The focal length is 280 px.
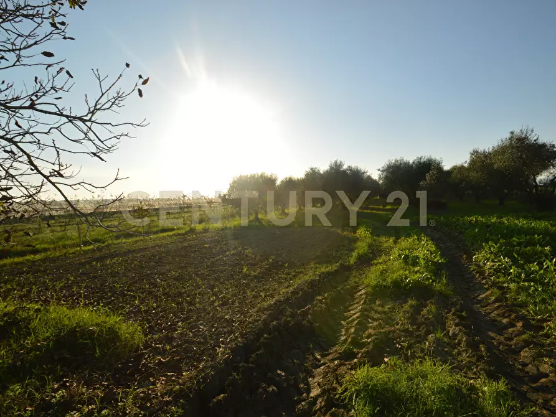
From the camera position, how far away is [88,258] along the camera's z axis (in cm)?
1312

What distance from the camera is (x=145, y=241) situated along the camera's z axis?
18.3 m

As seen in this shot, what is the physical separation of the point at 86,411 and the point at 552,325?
24.0 ft

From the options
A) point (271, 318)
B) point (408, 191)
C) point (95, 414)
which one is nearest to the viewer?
point (95, 414)

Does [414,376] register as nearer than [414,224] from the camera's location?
Yes

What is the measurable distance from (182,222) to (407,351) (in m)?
27.0

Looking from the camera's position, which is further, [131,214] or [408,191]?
[408,191]

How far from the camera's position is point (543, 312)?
564 centimetres

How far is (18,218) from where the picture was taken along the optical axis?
124 inches

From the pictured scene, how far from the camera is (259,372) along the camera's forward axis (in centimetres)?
431

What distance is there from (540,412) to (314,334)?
11.1ft

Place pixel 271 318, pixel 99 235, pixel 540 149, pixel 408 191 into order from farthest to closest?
pixel 408 191 → pixel 540 149 → pixel 99 235 → pixel 271 318

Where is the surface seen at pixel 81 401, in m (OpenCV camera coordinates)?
(-2.46, 2.41, 3.50)

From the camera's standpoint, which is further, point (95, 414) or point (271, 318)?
point (271, 318)

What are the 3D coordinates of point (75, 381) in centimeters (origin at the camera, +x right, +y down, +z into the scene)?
(-278, 236, 382)

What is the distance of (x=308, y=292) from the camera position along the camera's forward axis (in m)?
7.57

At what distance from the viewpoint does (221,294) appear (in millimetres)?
7883

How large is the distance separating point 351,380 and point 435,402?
107cm

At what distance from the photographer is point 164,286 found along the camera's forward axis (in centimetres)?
847

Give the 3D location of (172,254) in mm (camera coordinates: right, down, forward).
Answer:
(-5193, 2276, 13703)

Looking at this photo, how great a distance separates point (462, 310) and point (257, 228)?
21.3 m

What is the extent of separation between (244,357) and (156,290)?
4.63 metres

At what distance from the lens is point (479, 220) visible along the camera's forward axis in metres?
19.3
